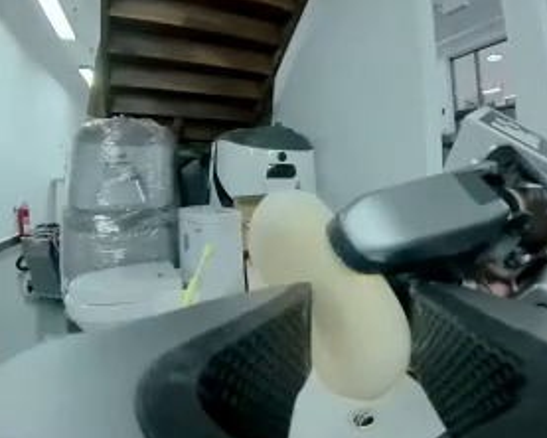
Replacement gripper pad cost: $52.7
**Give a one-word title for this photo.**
Gripping

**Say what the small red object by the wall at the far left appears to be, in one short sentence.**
It appears to be a fire extinguisher.

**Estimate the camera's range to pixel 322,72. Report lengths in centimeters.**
172.3 centimetres

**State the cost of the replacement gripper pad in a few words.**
$52.7

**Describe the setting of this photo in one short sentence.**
It is an indoor space with white walls and wooden stairs overhead.

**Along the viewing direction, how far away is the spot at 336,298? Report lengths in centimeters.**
10.3 centimetres

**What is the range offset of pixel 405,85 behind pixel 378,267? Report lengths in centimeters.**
96.7 centimetres

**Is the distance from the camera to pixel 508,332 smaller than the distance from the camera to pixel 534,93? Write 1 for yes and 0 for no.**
1

